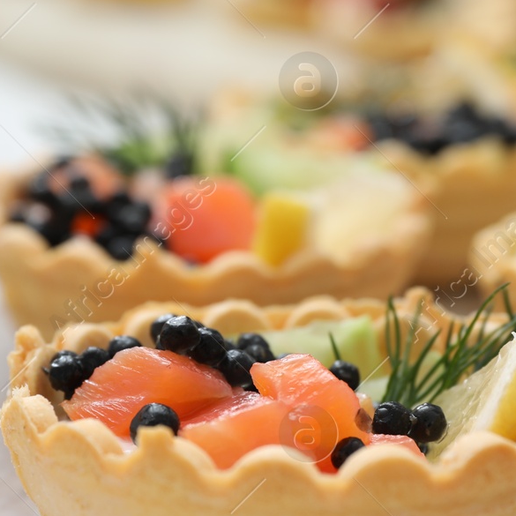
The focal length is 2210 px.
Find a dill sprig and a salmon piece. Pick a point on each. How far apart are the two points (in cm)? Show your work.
Dill sprig: at (470, 335), depth ≈ 26.7 cm
Salmon piece: at (145, 387), depth ≈ 25.2 cm
Difference across the image ≈ 4.0 cm
Depth difference = 26.7 − 25.2 = 1.5 cm
Total distance = √(difference across the image² + depth difference²) = √(4.0² + 1.5²) = 4.3 cm
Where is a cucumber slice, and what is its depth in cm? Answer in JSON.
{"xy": [322, 347], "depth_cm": 27.1}
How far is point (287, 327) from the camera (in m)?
0.279
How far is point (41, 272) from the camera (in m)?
0.306
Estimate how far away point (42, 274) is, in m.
0.306
